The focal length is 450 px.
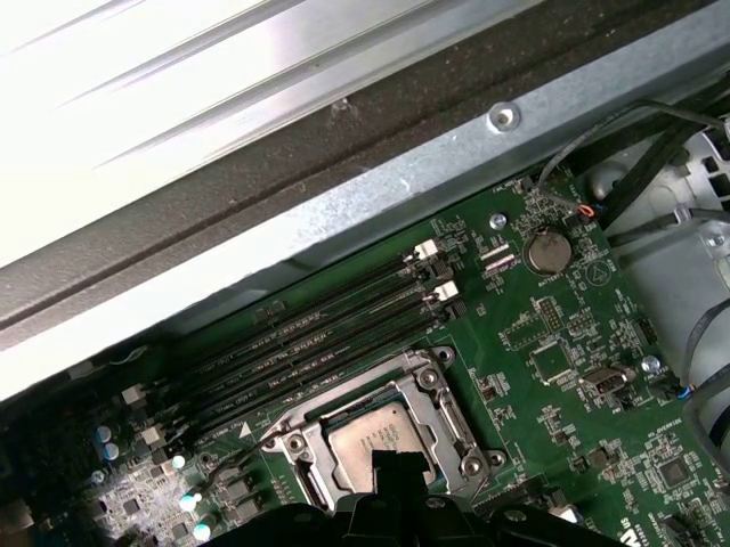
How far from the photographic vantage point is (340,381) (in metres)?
0.216

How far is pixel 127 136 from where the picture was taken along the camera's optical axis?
0.770 ft

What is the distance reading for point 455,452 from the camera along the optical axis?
0.687 ft

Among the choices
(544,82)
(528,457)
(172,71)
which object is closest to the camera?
(544,82)

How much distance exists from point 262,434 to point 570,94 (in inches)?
7.75

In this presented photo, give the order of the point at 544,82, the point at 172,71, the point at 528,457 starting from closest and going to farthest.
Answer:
the point at 544,82 < the point at 528,457 < the point at 172,71

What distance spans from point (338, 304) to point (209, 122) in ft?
0.387

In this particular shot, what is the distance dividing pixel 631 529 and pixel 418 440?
11.3cm

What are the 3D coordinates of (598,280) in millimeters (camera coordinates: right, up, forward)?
(113, -1, 218)

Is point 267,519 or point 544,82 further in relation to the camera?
point 267,519

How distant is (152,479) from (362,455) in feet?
0.340

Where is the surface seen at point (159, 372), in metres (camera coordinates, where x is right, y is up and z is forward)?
(-0.100, -0.045, 0.217)

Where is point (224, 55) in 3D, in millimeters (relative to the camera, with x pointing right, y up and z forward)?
(-75, 119, 238)

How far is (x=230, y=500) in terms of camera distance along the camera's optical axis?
0.707 feet

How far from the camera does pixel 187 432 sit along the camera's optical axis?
0.706 feet

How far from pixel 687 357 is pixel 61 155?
0.340m

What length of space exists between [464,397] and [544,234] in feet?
0.284

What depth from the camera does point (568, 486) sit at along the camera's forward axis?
215 mm

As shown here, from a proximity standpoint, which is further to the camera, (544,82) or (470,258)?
(470,258)

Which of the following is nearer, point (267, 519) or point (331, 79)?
point (267, 519)

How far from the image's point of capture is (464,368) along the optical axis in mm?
217

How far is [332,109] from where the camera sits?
70 millimetres

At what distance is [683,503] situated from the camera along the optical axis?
0.214 meters
